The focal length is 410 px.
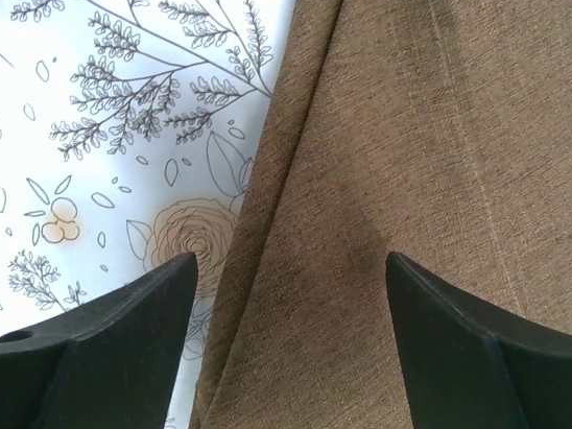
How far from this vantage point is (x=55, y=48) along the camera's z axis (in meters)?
0.145

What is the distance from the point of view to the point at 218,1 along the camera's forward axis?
0.147m

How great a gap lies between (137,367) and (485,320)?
0.078m

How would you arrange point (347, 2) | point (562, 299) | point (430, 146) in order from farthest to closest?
point (562, 299)
point (430, 146)
point (347, 2)

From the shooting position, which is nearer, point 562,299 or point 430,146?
point 430,146

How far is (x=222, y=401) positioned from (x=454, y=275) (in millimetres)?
101

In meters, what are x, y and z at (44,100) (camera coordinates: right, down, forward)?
(-0.087, -0.041, 0.147)

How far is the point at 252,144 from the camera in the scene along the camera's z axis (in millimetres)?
156

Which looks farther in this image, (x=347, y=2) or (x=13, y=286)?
(x=13, y=286)

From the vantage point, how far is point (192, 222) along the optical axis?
0.159 meters

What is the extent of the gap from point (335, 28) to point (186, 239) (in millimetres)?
94

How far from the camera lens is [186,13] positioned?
0.482 ft

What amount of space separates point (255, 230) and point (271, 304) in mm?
26

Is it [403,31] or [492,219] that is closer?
[403,31]

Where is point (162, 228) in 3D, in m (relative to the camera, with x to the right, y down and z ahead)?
(-0.047, 0.005, 0.158)

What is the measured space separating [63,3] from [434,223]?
157 millimetres

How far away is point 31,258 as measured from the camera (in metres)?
0.155

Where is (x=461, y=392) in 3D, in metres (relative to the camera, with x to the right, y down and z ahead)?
(0.036, 0.036, 0.083)

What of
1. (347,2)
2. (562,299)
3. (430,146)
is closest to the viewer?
(347,2)

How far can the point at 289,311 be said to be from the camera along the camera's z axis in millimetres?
142

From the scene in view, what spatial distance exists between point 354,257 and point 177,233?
0.068m

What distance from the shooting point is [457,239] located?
0.162m

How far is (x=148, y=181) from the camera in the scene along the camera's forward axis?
0.508 ft
